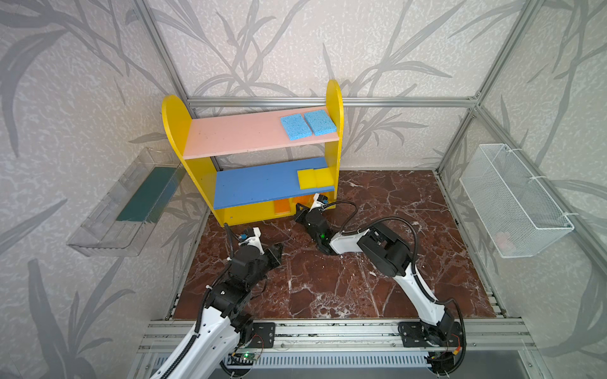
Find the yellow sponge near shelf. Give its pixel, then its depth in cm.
(324, 178), 97.4 cm
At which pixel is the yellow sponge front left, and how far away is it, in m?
(308, 180), 0.967 m
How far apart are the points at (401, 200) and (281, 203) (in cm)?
57.2
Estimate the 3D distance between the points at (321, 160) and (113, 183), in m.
0.75
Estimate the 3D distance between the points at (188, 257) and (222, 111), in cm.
63.9
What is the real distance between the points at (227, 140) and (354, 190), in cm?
63.8
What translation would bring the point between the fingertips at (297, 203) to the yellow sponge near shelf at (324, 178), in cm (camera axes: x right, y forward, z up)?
11.4, -1.9, 10.8
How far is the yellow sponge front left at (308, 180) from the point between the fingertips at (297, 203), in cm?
11.3
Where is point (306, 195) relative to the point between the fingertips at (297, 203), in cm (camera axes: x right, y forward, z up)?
3.8, -2.7, 3.7
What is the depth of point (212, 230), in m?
1.01
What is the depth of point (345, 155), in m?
1.22
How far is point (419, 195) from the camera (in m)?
1.14
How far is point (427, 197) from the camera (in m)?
1.13
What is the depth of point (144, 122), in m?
0.76
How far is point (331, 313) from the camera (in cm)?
79.7
